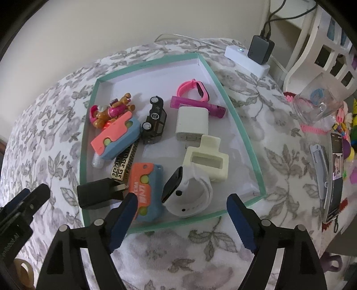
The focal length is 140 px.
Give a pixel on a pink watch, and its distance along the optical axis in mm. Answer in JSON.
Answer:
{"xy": [193, 85], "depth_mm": 220}

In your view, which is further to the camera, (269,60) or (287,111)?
(269,60)

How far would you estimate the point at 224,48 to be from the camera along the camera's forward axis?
0.291 meters

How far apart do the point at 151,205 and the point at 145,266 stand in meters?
0.096

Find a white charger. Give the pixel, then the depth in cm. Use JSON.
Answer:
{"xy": [193, 122], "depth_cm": 17.1}

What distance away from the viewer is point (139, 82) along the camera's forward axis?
0.799 feet

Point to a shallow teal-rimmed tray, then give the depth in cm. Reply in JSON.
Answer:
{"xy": [237, 116], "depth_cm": 17.4}

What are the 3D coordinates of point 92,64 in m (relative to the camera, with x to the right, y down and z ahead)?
(-0.300, -0.314, 0.314)

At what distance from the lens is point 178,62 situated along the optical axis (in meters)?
0.245

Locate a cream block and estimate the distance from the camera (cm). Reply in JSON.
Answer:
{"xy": [207, 159], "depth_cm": 16.0}

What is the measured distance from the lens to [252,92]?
0.226 m

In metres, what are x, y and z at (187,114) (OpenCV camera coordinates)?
(0.009, -0.056, 0.175)

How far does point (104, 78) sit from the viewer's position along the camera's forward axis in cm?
23.2

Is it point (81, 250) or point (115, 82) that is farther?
point (115, 82)

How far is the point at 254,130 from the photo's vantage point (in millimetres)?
196

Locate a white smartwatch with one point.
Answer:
(189,192)

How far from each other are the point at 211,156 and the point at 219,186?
42mm

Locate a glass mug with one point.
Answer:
(319, 105)

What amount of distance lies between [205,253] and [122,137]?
18.2cm

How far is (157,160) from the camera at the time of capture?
0.185 meters

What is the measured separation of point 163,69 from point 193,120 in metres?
0.173

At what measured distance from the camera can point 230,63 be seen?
26.1 centimetres

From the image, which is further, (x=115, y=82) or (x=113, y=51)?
(x=113, y=51)
